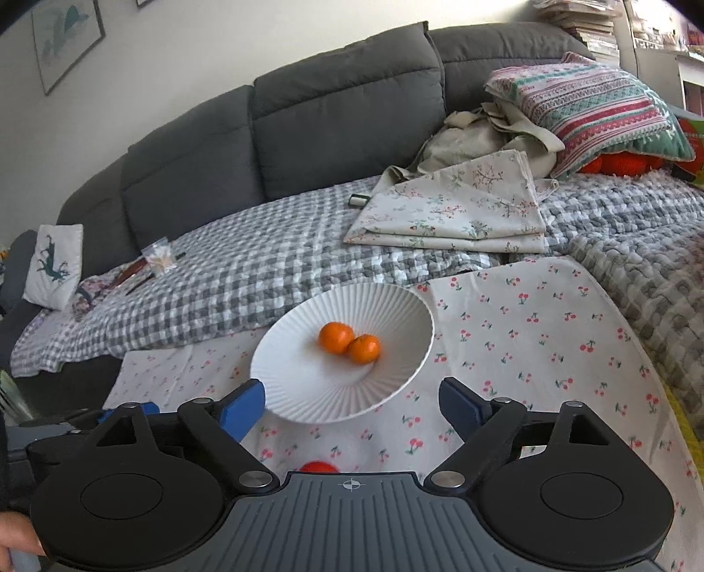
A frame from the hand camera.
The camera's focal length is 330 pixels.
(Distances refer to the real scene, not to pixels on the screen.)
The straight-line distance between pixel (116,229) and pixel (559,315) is 54.5 inches.
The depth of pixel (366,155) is 31.8 inches.
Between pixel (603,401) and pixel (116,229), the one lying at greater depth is pixel (116,229).
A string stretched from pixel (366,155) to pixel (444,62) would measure 15.2 inches.
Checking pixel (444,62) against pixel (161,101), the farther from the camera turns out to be pixel (161,101).
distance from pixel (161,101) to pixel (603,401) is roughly 60.7 inches
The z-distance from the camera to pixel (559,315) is 12.2 inches.
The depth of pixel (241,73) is 36.6 inches.
